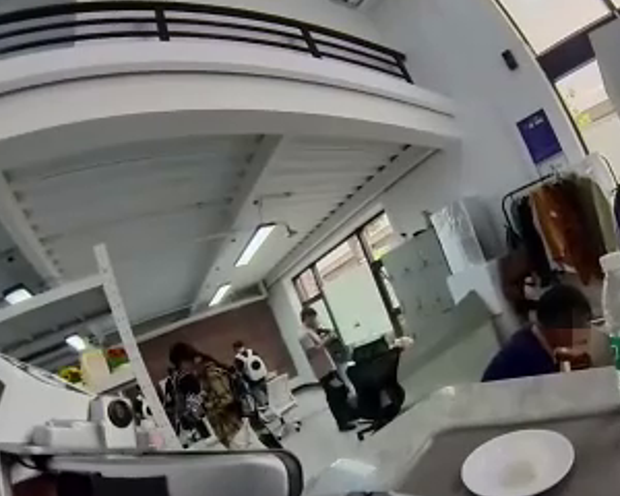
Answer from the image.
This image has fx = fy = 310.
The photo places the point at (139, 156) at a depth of 2.31m.
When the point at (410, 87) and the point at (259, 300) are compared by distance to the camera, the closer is the point at (410, 87).
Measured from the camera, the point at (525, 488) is 0.23m away.
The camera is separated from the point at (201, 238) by 3.80m.
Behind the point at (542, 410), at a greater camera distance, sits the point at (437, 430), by 0.10m.
